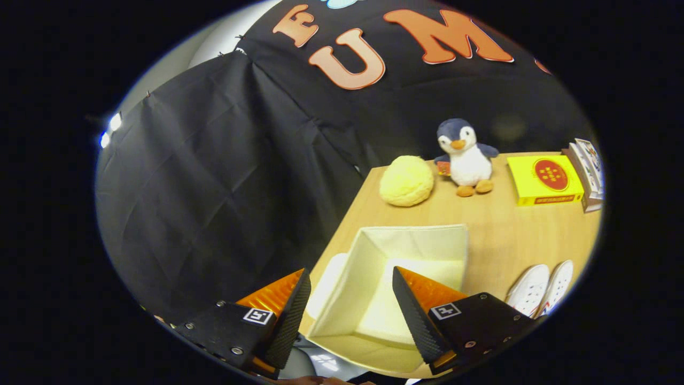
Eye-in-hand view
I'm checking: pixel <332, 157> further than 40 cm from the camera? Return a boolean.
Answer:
true
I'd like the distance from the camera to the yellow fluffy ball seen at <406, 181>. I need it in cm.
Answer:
43.3 cm
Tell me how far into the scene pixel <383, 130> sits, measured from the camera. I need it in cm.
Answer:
73.5 cm
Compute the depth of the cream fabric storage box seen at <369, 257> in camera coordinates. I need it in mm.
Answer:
316 mm
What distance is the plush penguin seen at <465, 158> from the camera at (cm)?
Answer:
35.3 cm
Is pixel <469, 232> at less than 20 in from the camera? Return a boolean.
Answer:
true
